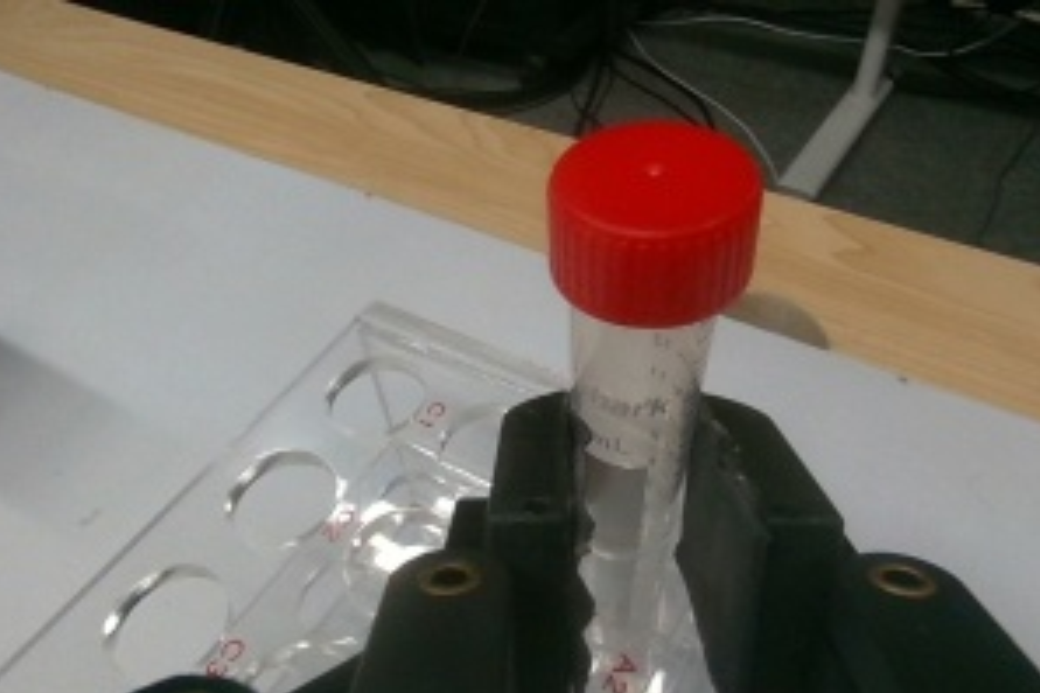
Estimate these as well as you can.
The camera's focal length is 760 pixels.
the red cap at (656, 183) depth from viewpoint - 6cm.
